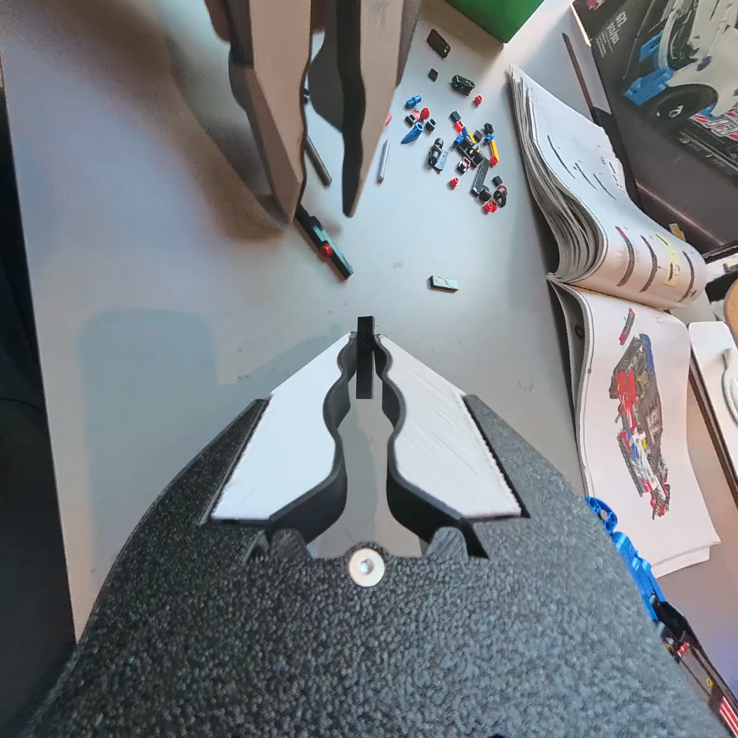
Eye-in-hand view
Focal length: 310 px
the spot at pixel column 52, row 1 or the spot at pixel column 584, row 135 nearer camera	the spot at pixel column 52, row 1
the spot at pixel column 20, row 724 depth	129 millimeters
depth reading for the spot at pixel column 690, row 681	155 millimeters
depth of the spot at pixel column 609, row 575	54 millimeters
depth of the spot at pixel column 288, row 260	179 millimeters
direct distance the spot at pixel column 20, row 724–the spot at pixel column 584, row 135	665 millimeters
